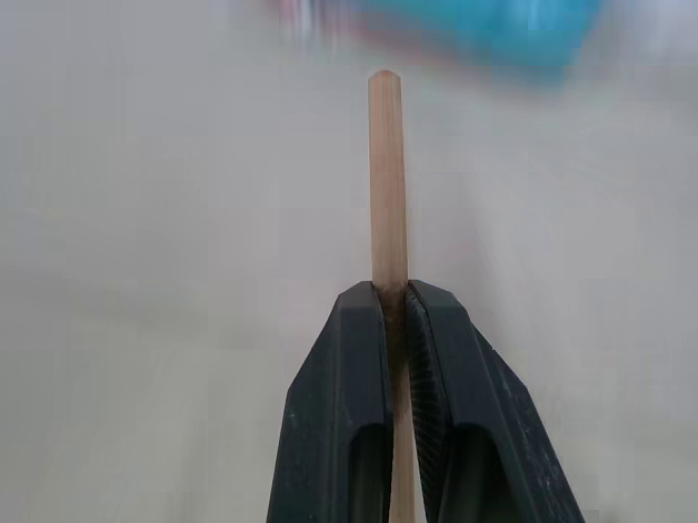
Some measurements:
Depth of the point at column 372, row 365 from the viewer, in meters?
0.066 meters
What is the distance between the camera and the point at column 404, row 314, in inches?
3.7 inches
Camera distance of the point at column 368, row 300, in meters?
0.081 meters
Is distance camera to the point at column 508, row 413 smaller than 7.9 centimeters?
yes
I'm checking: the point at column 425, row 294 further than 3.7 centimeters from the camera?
yes
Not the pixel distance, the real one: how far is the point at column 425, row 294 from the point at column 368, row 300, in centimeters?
1.1 centimeters
